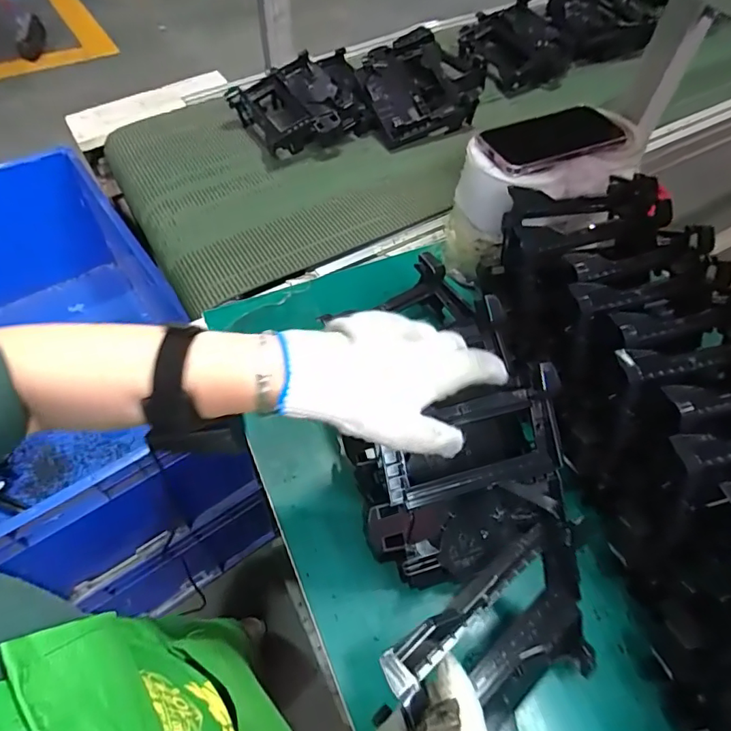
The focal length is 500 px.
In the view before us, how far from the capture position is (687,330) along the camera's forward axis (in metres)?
0.469

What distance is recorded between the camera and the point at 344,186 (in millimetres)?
803

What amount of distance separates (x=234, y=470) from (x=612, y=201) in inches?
31.55

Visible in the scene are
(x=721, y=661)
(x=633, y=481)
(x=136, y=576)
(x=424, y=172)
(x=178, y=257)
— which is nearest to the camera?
(x=721, y=661)

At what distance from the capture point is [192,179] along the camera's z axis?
0.827 metres

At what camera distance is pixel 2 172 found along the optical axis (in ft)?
3.436

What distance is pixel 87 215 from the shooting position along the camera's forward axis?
1.268m

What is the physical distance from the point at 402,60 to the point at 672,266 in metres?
0.629

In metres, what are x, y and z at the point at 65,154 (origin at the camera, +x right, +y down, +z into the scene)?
(-0.650, -0.455, 1.082)

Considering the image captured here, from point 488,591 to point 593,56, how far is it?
3.577 ft

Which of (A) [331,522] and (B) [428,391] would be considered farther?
(A) [331,522]

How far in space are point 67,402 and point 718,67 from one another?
4.447ft

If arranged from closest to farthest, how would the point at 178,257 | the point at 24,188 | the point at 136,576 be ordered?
the point at 178,257 → the point at 136,576 → the point at 24,188

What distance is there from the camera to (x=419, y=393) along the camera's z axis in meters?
0.351

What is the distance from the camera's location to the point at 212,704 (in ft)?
1.128

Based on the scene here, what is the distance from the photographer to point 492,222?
58.9 centimetres

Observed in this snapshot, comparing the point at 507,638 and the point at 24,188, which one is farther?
the point at 24,188

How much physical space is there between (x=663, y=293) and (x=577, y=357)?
11.0 centimetres

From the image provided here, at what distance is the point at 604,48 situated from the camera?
994 millimetres

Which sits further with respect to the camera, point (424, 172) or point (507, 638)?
point (424, 172)

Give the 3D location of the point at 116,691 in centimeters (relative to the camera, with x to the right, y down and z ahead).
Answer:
(-10.7, 14.0, 21.4)

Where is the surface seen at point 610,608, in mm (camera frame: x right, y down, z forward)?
(216, 215, 442)

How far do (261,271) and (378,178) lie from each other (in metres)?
0.271
